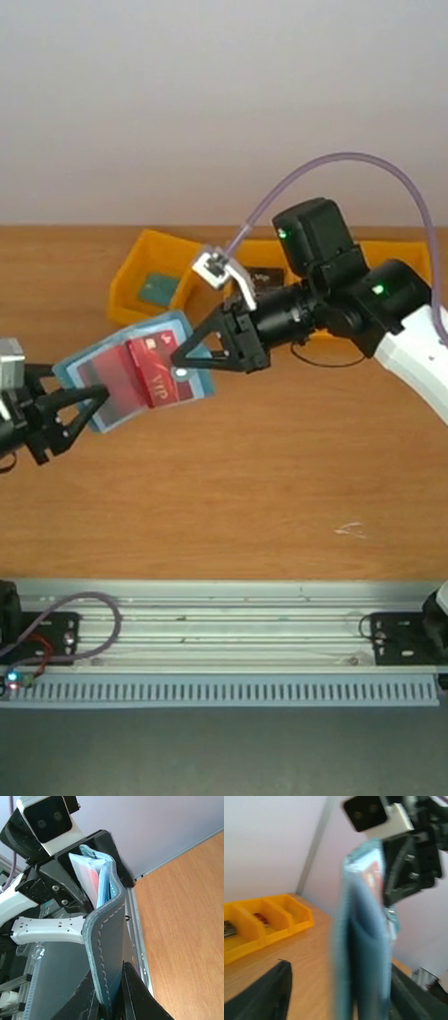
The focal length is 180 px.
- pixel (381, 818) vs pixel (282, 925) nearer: pixel (381, 818)
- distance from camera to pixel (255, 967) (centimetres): 48.1
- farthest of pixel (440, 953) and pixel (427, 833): pixel (440, 953)
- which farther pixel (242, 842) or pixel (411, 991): pixel (242, 842)
